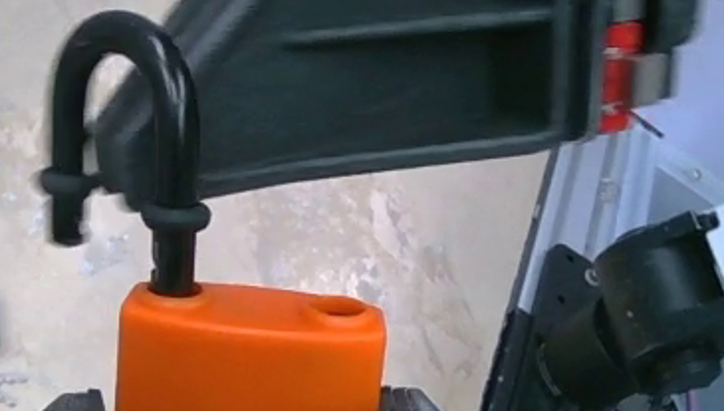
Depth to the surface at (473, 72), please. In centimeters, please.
Around 15.7 cm.
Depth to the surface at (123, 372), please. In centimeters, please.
Around 12.8 cm.
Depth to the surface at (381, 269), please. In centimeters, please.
Around 56.2 cm.
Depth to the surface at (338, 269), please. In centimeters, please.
Around 54.5 cm.
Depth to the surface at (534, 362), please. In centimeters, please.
Around 56.4 cm.
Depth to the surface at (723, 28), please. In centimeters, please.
Around 70.3 cm.
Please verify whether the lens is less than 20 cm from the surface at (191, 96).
Yes.
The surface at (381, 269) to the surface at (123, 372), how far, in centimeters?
Around 43.7 cm.
